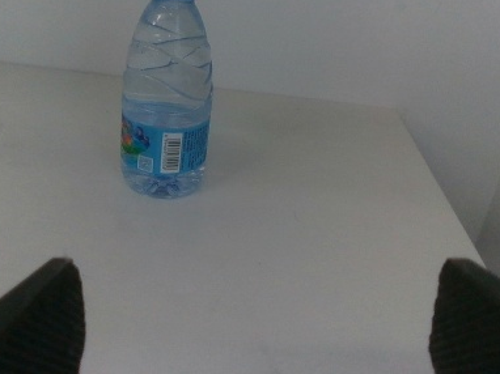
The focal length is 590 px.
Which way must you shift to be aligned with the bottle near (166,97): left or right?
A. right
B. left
B
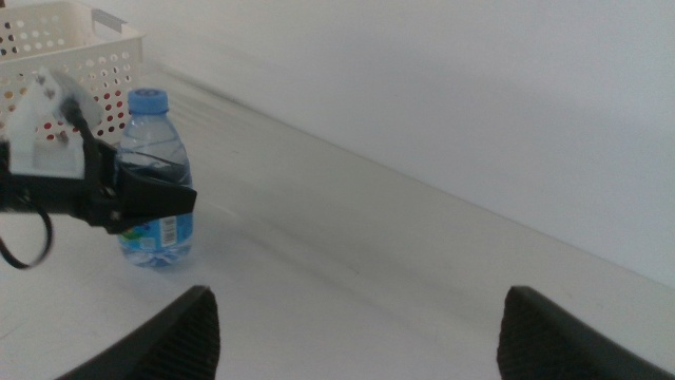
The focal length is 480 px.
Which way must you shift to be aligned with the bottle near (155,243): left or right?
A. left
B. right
A
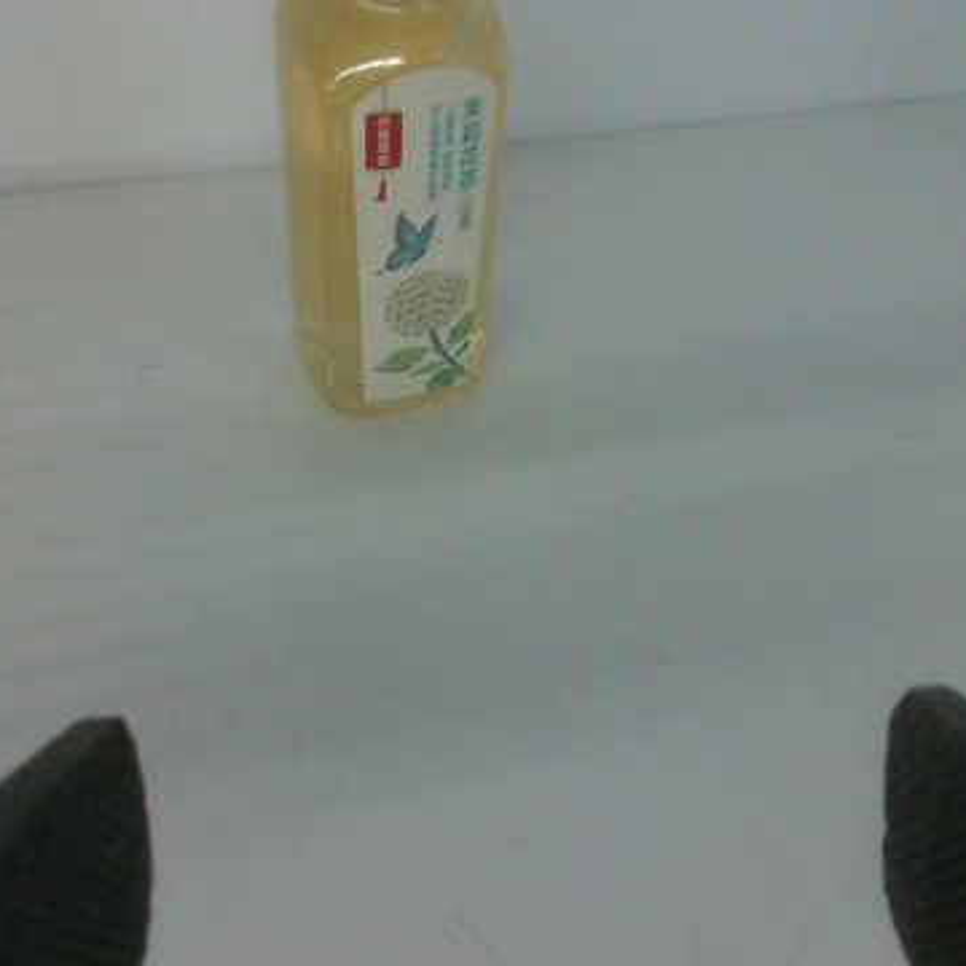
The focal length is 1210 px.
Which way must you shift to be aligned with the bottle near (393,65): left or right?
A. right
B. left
B
